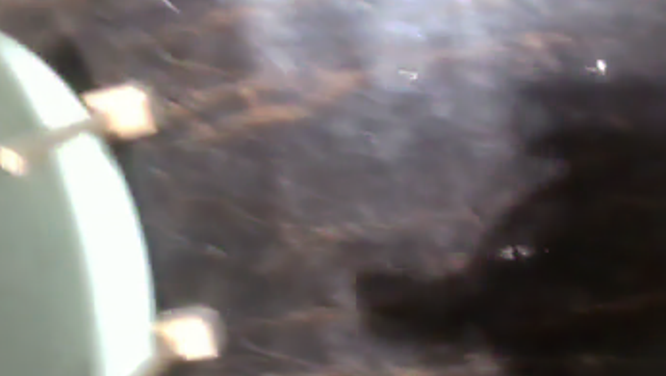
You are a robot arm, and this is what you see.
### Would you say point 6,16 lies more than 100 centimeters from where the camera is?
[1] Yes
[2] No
2

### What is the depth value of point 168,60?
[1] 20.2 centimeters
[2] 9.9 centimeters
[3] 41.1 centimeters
3

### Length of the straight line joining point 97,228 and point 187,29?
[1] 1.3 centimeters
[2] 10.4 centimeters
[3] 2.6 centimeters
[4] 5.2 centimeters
2

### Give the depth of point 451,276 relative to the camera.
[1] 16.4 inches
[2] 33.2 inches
1

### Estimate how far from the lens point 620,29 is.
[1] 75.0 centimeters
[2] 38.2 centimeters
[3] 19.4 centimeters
2

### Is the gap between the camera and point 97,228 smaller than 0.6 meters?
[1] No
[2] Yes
2

